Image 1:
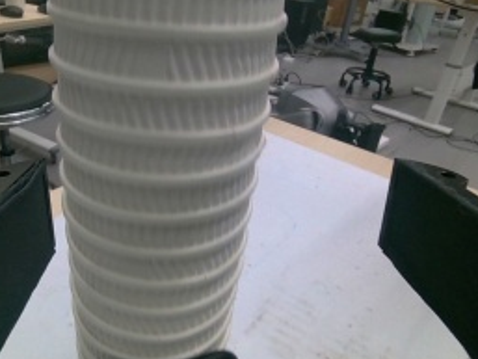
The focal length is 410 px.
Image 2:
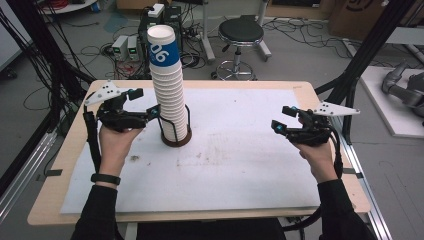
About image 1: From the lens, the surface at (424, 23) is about 4.62 meters away.
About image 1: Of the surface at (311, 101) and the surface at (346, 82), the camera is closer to the surface at (311, 101).
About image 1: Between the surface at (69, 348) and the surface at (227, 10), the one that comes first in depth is the surface at (227, 10).
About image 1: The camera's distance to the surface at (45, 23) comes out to 1.39 meters.
